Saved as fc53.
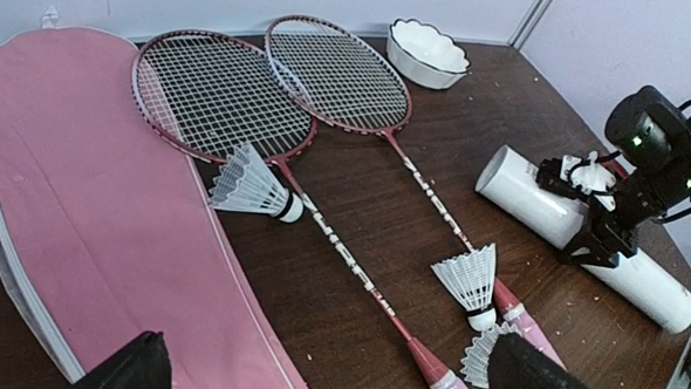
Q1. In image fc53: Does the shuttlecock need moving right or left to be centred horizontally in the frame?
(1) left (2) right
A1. 1

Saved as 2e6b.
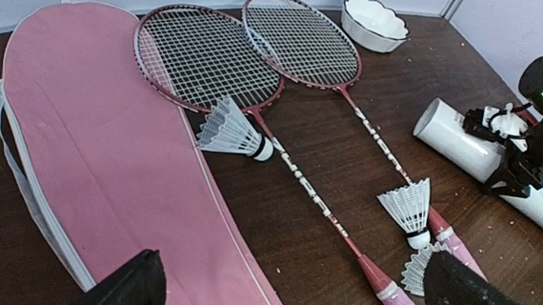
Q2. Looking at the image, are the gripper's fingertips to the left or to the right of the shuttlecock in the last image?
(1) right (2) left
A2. 2

